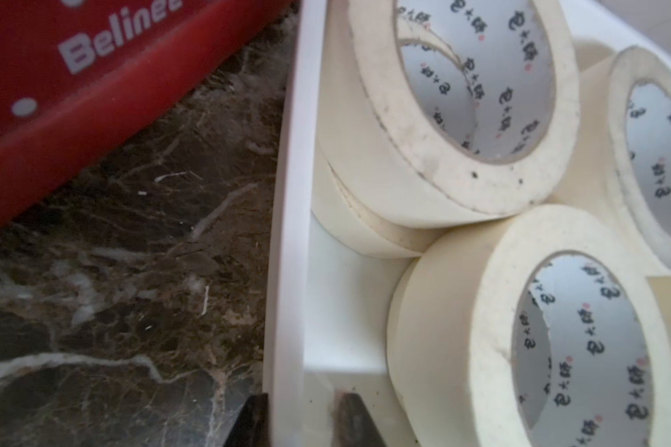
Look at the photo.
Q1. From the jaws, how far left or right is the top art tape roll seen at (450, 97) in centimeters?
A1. 8.4 right

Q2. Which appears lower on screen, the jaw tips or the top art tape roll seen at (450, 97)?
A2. the jaw tips

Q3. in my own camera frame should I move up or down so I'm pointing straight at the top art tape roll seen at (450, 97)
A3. up

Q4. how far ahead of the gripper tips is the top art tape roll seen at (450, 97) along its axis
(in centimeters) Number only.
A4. 12.4

